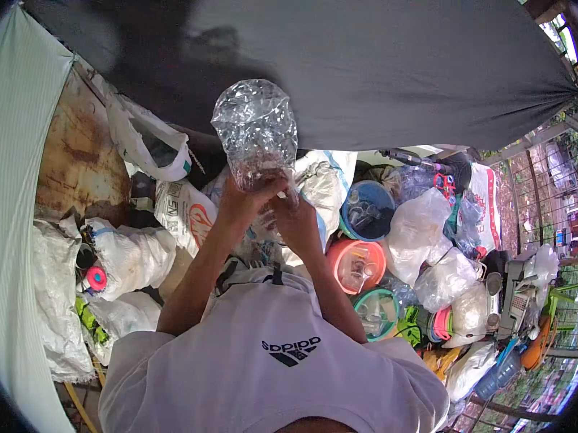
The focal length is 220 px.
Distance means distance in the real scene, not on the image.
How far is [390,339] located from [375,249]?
3.294 feet

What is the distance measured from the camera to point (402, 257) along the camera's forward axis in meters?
1.111

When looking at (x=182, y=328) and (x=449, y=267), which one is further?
(x=449, y=267)

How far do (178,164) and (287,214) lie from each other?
557 millimetres

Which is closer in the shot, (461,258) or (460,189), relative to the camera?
(461,258)

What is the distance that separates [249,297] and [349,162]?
0.853 metres

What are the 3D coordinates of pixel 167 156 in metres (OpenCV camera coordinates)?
(-0.699, -0.337, 1.108)

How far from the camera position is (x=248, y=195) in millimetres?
335

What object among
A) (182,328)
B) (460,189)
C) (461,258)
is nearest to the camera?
(182,328)

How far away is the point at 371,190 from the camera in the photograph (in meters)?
1.301

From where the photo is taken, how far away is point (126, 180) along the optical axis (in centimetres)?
113.9

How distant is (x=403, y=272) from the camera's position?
121.0 centimetres

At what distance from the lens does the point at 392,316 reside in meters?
1.227

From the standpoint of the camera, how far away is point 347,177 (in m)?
1.091

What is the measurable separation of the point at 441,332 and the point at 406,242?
0.895 m

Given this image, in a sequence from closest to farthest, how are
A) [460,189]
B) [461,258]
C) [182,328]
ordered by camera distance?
[182,328], [461,258], [460,189]

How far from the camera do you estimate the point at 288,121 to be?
0.271m

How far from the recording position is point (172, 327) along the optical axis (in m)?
0.332

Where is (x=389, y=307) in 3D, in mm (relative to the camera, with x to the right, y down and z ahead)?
(638, 589, 1232)

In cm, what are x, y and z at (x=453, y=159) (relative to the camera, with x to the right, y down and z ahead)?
(135.0, -44.1, 140.3)

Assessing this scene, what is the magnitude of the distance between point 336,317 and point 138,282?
1.032 meters

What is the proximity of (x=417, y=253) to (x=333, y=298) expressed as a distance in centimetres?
95.7
